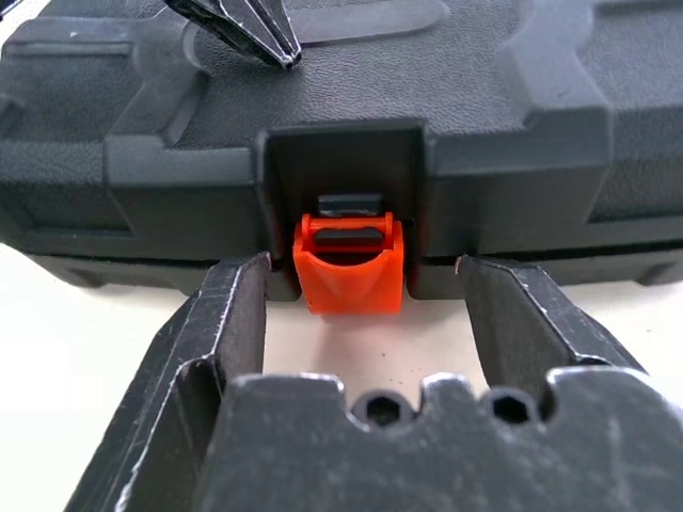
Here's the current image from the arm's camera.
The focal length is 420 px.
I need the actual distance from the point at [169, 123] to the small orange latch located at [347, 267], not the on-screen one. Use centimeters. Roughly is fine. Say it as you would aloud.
Five centimetres.
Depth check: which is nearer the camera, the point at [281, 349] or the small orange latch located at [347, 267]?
The small orange latch located at [347, 267].
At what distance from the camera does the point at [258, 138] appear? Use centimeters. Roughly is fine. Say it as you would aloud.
Nine centimetres.
